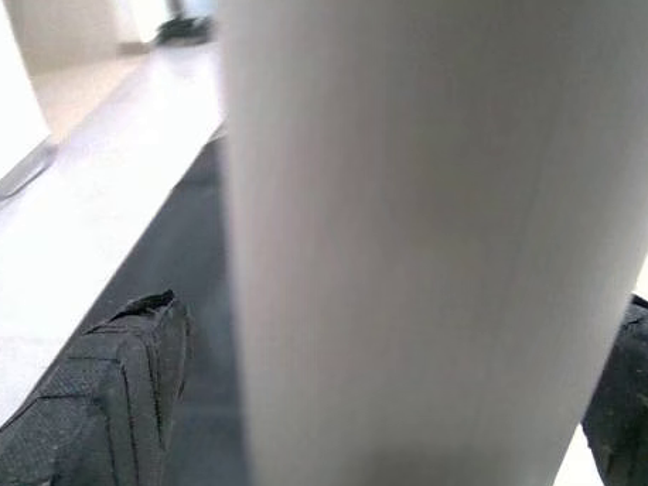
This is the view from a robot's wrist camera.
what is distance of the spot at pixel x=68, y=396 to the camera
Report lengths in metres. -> It's about 0.067 m away.
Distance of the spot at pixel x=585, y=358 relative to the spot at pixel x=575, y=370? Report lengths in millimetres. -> roughly 2 mm
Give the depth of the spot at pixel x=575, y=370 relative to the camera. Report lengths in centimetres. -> Depth: 6.4 cm.
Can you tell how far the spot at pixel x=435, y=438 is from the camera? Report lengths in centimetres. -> It's roughly 6.2 cm from the lens.
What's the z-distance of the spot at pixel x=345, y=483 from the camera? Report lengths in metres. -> It's roughly 0.069 m from the lens.
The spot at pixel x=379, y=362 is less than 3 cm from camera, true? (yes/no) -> no
